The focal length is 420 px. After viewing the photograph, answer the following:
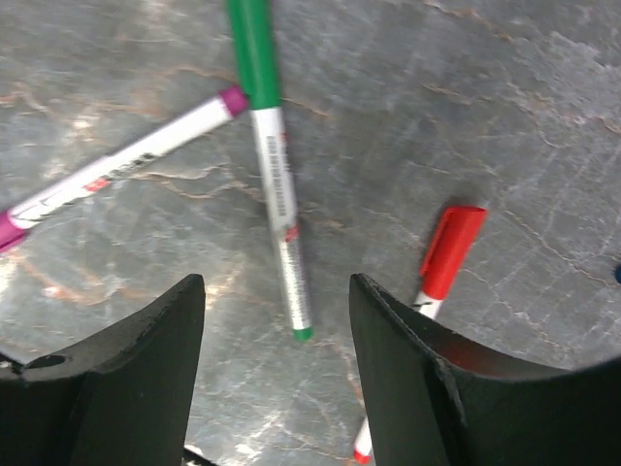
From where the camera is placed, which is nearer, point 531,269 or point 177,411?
point 177,411

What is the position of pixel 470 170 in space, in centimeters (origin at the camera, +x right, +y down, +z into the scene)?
(6.4, -2.5, 17.4)

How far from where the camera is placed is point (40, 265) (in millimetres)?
169

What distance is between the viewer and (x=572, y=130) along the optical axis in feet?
0.57

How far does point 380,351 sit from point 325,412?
12.5 centimetres

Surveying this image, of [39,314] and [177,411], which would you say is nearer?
[177,411]

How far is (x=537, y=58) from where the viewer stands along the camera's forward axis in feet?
0.53

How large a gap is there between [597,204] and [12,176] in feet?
0.79

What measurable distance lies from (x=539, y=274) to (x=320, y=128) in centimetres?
12.0

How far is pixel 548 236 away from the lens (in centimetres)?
18.9

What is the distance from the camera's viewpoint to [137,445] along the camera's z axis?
0.08 meters

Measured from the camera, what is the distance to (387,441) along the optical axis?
10.0 cm

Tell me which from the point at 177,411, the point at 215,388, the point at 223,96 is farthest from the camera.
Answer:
the point at 215,388

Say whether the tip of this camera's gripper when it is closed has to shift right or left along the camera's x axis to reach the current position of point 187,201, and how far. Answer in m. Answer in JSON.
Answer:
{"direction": "left", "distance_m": 0.038}

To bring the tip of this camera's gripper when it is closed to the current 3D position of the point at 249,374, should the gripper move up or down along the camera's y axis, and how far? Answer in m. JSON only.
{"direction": "down", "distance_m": 0.050}

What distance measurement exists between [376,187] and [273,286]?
0.06 metres

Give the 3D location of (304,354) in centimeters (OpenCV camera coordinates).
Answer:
(-0.3, 5.8, 19.9)

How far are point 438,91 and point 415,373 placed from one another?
0.12m

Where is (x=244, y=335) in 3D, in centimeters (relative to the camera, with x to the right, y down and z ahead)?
(-3.1, 4.7, 19.1)

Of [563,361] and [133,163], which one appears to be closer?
[133,163]

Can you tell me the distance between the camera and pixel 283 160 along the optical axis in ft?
0.51

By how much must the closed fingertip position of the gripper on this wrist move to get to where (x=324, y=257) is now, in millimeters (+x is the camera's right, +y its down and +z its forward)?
(17, -7, 33)

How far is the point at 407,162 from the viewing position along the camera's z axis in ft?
0.56

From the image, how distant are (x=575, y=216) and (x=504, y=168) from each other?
0.04m

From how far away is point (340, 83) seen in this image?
15.6cm

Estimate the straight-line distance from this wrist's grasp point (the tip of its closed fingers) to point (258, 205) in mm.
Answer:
37

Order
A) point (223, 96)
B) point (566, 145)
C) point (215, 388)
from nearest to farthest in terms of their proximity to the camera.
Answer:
point (223, 96) < point (566, 145) < point (215, 388)
